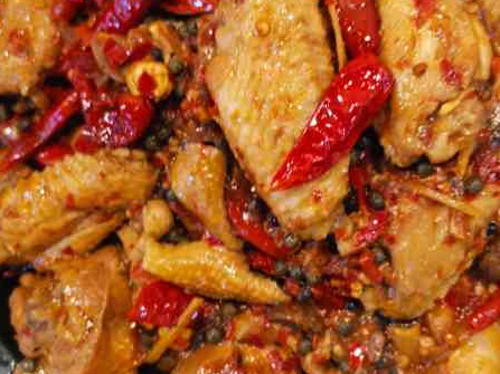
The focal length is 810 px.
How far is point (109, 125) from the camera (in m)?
0.281
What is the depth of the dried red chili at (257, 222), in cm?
27.1
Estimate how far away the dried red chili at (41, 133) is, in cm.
27.9
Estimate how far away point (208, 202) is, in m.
0.267
